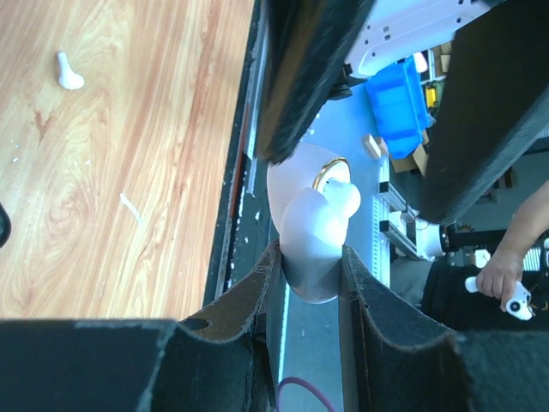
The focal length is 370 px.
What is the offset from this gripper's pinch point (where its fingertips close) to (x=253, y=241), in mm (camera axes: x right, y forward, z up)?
(-43, 368, -30)

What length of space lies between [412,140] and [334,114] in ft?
0.992

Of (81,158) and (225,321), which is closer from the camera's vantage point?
(225,321)

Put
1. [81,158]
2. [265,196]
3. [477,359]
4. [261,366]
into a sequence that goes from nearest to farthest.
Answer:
[477,359]
[261,366]
[81,158]
[265,196]

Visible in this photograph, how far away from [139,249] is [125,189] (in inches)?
2.33

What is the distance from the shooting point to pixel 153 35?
42.3 cm

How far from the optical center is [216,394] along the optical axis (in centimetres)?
5.1

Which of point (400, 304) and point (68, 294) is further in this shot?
point (68, 294)

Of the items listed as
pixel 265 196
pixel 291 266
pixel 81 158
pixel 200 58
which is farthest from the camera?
pixel 265 196

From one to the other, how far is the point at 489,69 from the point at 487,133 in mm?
18

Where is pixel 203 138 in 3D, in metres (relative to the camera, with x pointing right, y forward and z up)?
(-0.085, 0.465, 0.082)

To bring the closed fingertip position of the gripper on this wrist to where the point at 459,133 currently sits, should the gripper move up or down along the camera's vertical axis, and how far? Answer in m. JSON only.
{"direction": "up", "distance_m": 0.041}

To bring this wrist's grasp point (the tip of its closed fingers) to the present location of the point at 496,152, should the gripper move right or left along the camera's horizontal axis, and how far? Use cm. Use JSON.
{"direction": "right", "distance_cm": 4.5}

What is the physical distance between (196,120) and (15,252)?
23.5 cm

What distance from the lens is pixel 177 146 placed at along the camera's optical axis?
43.1 cm

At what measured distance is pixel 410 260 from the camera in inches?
40.89

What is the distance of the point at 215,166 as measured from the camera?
0.475m

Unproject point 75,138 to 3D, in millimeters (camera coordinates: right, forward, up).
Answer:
(-170, 340, 58)

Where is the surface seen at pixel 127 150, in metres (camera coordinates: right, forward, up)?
(-0.142, 0.380, 0.054)

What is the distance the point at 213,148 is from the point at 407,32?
0.277 metres

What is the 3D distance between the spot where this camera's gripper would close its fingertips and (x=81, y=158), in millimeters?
272

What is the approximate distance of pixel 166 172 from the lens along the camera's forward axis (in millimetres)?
415

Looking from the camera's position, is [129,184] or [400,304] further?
[129,184]

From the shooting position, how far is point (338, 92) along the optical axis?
0.530 metres

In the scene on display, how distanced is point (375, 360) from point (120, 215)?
0.338 metres

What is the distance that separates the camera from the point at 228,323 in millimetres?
77

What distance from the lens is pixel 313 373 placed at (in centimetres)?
59.0
